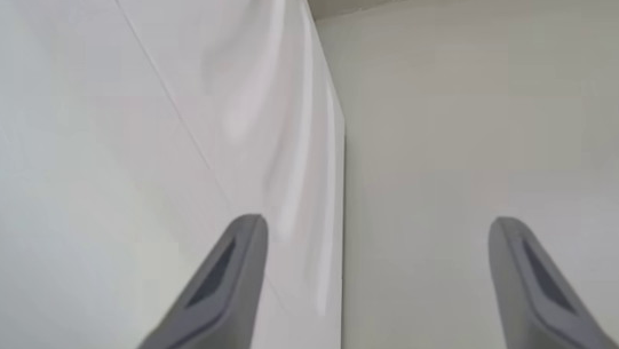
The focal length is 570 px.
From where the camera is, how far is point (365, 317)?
20.18 inches

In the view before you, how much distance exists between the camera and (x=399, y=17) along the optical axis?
0.86 meters

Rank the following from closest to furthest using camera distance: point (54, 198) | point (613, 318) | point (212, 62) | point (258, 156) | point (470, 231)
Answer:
point (54, 198) < point (212, 62) < point (258, 156) < point (613, 318) < point (470, 231)

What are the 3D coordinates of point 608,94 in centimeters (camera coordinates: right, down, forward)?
(34.5, -9.1, 61.8)

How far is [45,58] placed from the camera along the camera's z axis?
0.18 m

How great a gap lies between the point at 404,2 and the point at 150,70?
0.73 metres

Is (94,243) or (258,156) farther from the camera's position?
(258,156)

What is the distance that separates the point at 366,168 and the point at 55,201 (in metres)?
0.45

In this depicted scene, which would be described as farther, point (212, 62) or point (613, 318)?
point (613, 318)

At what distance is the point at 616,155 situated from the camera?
55.3 cm

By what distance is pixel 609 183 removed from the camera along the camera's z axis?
1.744ft

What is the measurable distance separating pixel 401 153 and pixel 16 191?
18.93 inches

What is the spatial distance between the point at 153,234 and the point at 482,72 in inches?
22.65

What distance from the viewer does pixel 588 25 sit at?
71.5 cm

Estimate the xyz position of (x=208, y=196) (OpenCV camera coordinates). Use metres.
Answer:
(-0.047, 0.010, 0.269)

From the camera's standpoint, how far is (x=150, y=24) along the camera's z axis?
0.779 ft

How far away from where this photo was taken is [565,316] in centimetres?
7.6

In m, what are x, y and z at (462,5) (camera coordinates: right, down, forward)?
(0.235, -0.260, 0.836)

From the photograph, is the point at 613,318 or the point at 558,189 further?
the point at 558,189

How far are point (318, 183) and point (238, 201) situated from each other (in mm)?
205

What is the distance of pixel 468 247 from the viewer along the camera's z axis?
0.53 metres

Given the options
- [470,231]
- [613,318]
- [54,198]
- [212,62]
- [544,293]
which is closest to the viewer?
[544,293]

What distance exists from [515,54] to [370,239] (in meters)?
0.34
